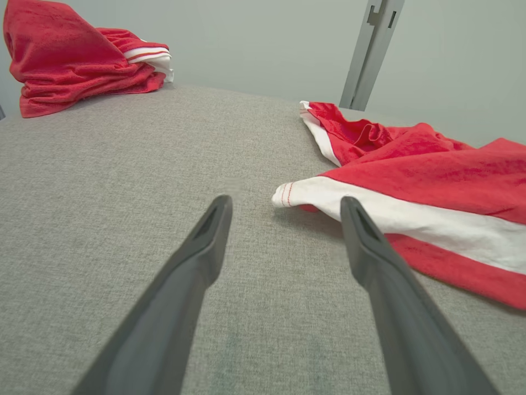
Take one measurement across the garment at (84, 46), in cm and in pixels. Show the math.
Actual size ~ 14.4 cm
Edge pixels: (11, 60), (137, 37)
Size in the image = sqrt((137 - 11)**2 + (60 - 37)**2) = 128 px
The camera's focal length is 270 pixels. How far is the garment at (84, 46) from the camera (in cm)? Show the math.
Distance = focal length * actual size / size in the image = 270 * 14.4 / 128 = 30.4 cm
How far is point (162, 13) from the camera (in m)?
0.602
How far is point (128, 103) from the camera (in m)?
0.344
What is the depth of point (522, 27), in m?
0.605
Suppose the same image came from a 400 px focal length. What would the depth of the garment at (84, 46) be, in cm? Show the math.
Distance = focal length * actual size / size in the image = 400 * 14.4 / 128 = 45.0 cm
